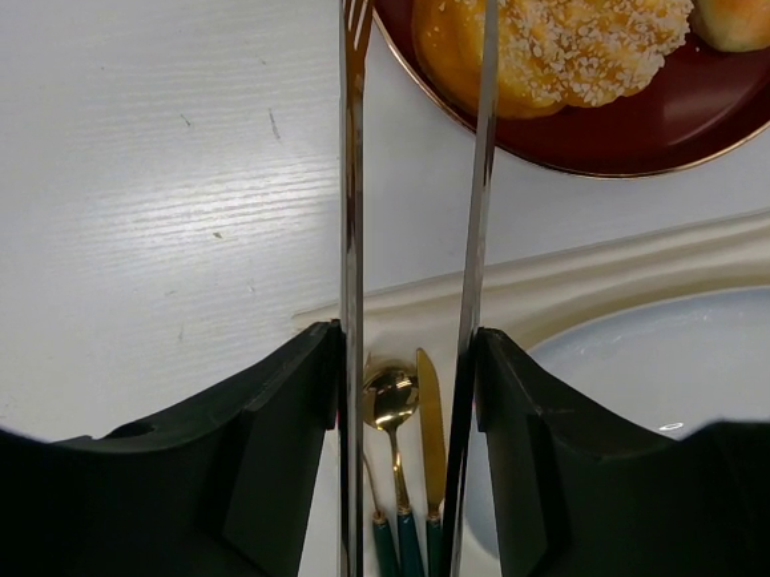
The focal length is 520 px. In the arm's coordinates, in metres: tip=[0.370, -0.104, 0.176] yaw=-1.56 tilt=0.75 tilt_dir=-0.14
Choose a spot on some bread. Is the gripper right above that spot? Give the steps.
Bread: pixel (754, 1)
Spot straight below the gripper: (380, 269)
Error right in the picture ≈ 0.192 m
Error up in the picture ≈ 0.142 m
Picture right, in the arm's axes = (cos(yaw), sin(yaw)) = (cos(-1.56), sin(-1.56)) = (0.011, -1.000)
Picture up, in the arm's axes = (-sin(yaw), cos(yaw)) = (1.000, 0.011)
Move = error right × picture right + error up × picture up = 0.192 × (0.011, -1.000) + 0.142 × (1.000, 0.011) = (0.144, -0.190) m
Target = tip + move = (0.370, -0.104) + (0.144, -0.190) = (0.514, -0.294) m
Length of the move = √(0.144² + (-0.190)²) = 0.238 m
Lined up (within 0.02 m)? 0.238 ≥ 0.02, so no
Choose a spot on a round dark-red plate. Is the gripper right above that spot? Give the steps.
Round dark-red plate: pixel (710, 101)
Spot straight below the gripper: (380, 269)
Error right in the picture ≈ 0.196 m
Error up in the picture ≈ 0.099 m
Picture right, in the arm's axes = (cos(yaw), sin(yaw)) = (cos(-1.56), sin(-1.56)) = (0.011, -1.000)
Picture up, in the arm's axes = (-sin(yaw), cos(yaw)) = (1.000, 0.011)
Move = error right × picture right + error up × picture up = 0.196 × (0.011, -1.000) + 0.099 × (1.000, 0.011) = (0.101, -0.195) m
Target = tip + move = (0.370, -0.104) + (0.101, -0.195) = (0.471, -0.299) m
Length of the move = √(0.101² + (-0.195)²) = 0.220 m
Lined up (within 0.02 m)? 0.220 ≥ 0.02, so no
